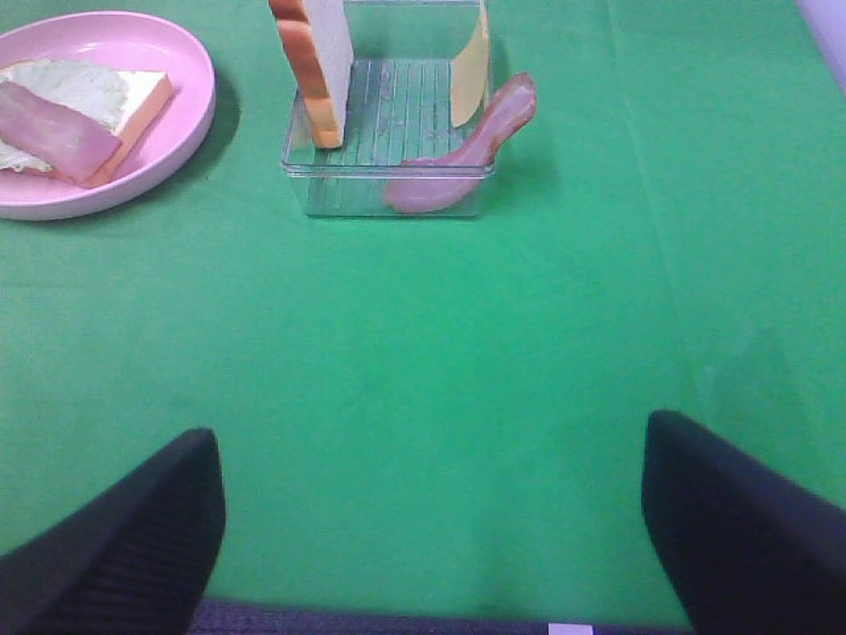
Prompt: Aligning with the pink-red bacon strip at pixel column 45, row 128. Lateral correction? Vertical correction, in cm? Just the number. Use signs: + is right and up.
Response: [-23.8, 1.8]

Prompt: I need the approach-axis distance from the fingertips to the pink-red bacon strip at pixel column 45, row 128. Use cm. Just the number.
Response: 34.7

